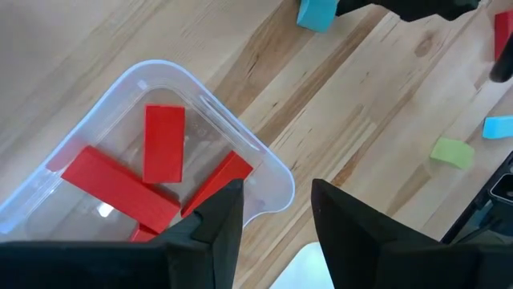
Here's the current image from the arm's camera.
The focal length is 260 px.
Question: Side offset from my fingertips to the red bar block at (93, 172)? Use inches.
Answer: 5.4 in left, approximately.

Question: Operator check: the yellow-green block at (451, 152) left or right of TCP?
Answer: Right!

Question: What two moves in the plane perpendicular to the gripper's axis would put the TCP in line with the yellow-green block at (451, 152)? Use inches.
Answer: Move 9.1 in right and 2.4 in down.

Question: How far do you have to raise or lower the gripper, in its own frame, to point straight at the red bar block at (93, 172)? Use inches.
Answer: Shift 1.2 in down.

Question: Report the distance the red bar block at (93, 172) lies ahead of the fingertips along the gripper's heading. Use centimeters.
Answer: Around 8.3 cm to go.

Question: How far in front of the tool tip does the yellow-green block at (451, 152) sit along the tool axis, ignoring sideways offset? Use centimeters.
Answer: The yellow-green block at (451, 152): 20.4 cm.

